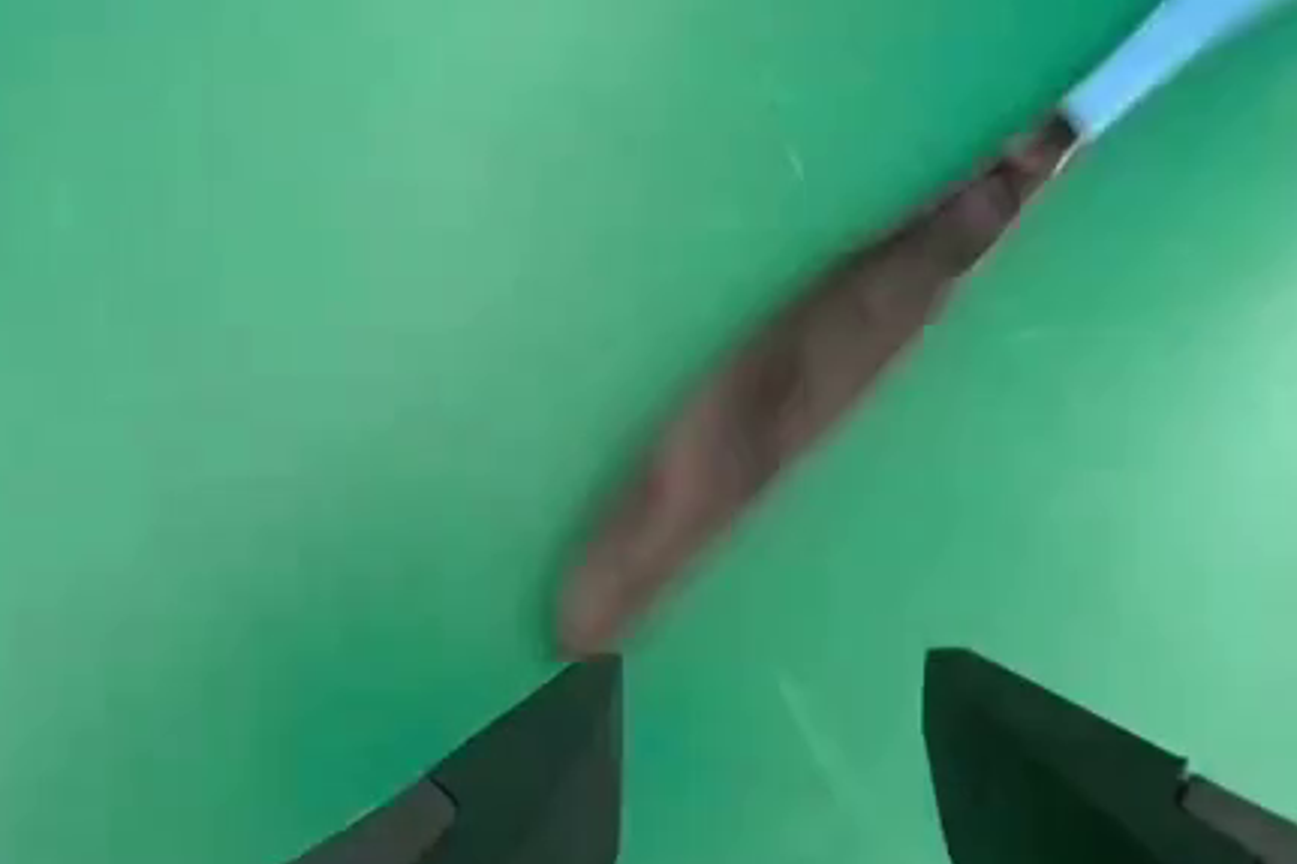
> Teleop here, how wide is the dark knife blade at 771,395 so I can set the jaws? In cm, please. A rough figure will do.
~2 centimetres
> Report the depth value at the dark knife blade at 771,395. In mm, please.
~153 millimetres
